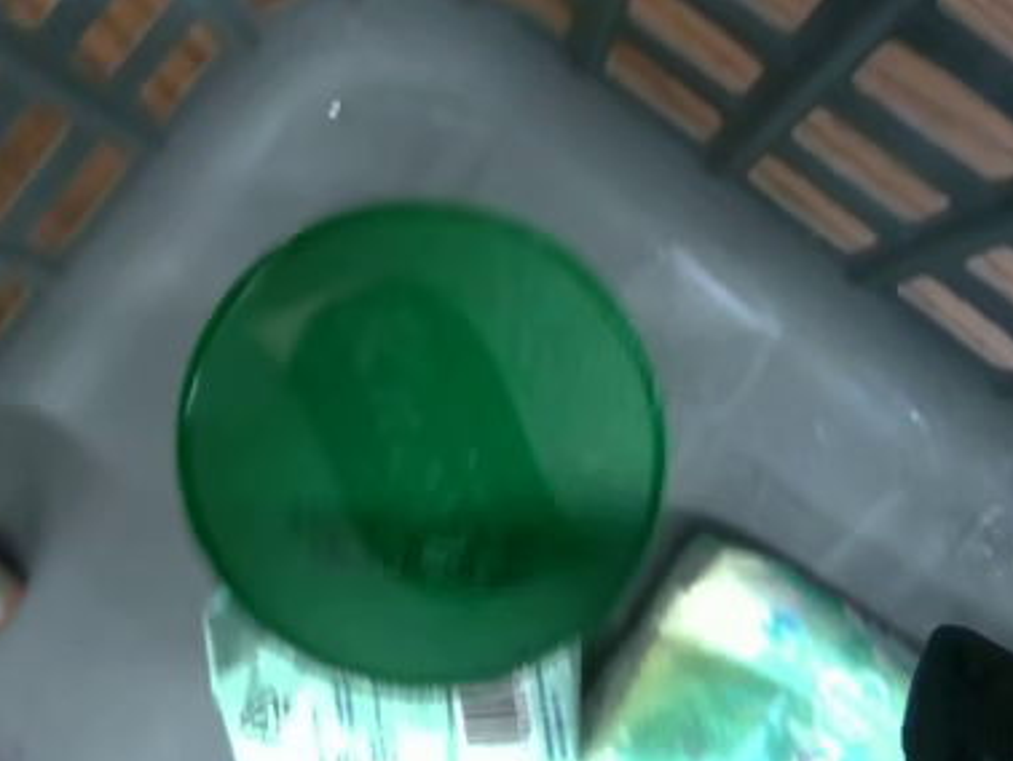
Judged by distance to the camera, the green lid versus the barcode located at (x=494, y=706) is closer.
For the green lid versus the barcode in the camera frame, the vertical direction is up.
